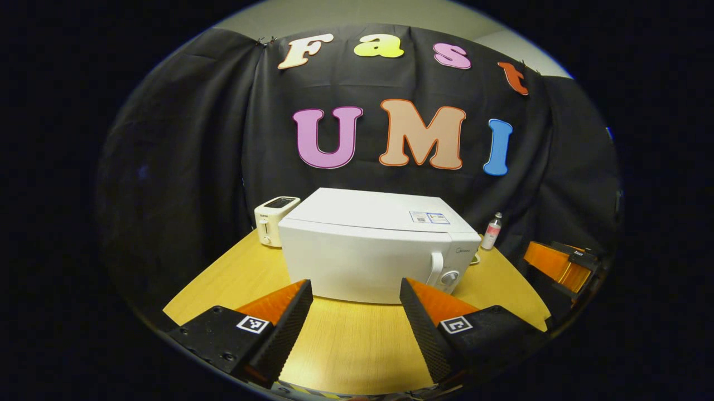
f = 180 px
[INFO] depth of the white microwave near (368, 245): 300 millimetres
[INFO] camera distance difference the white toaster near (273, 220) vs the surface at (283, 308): 477 millimetres
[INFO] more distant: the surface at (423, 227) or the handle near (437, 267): The surface at (423, 227)
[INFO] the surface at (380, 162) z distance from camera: 678 millimetres
